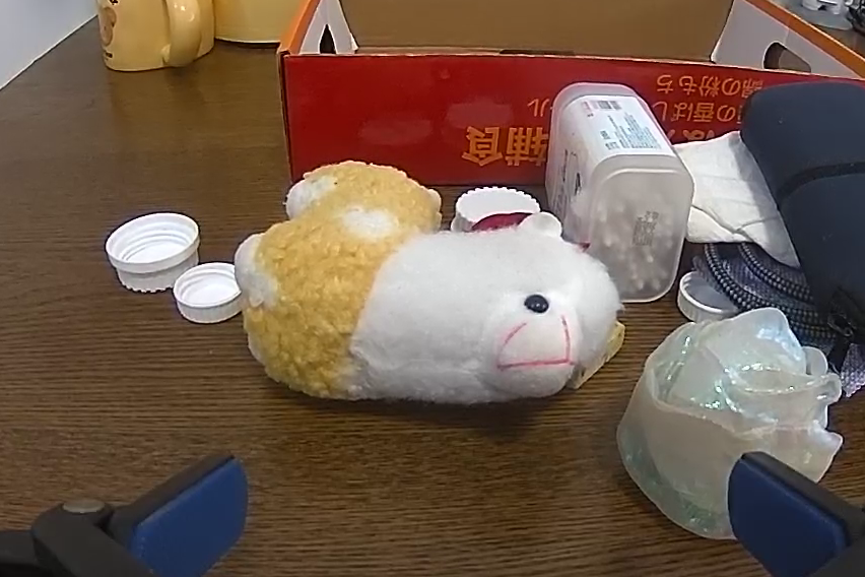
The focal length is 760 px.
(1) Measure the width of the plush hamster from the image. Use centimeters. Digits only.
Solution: 11.7
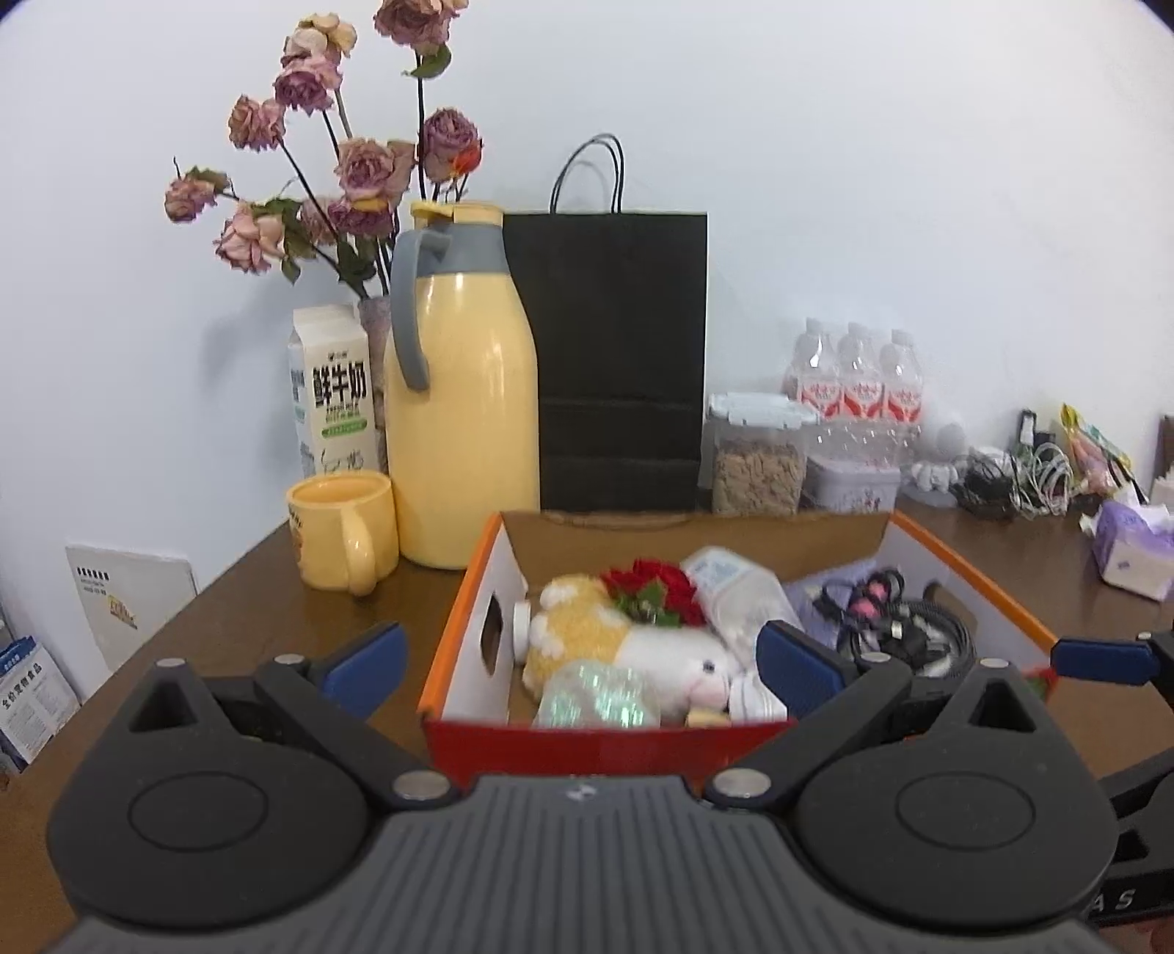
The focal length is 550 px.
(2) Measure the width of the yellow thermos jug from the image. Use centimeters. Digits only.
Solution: 13.2
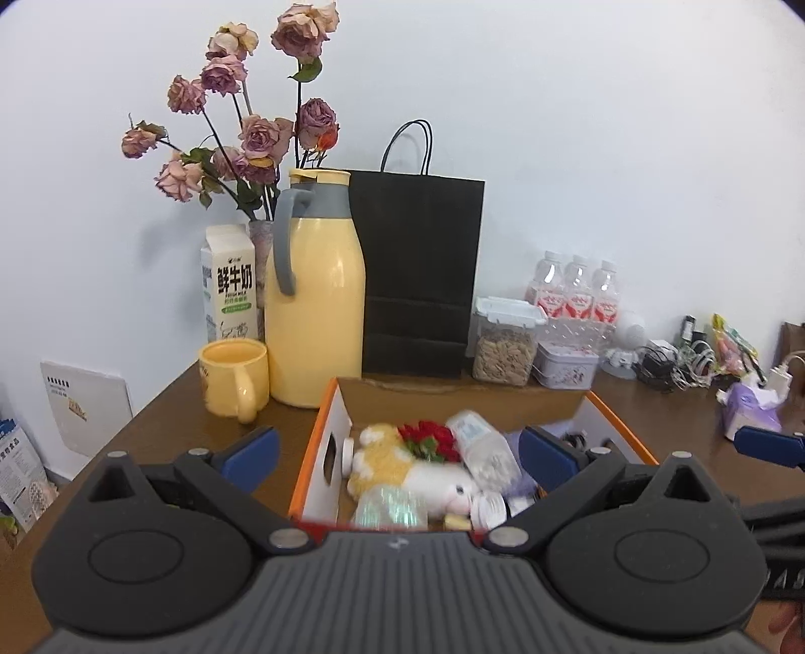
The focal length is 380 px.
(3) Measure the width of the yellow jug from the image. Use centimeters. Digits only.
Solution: 13.3
